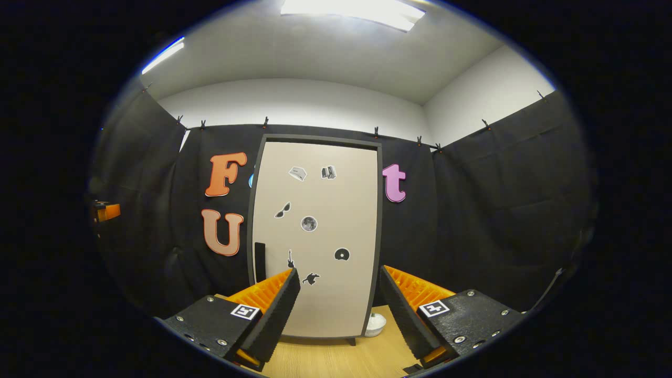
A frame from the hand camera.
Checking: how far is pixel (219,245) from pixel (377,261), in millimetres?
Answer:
961 mm
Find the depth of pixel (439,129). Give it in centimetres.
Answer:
171.7 cm
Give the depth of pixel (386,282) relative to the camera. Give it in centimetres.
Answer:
11.9 cm
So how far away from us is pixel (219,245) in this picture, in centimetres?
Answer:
82.4 cm
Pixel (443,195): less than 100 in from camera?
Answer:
Yes
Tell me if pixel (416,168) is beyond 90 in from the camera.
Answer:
No
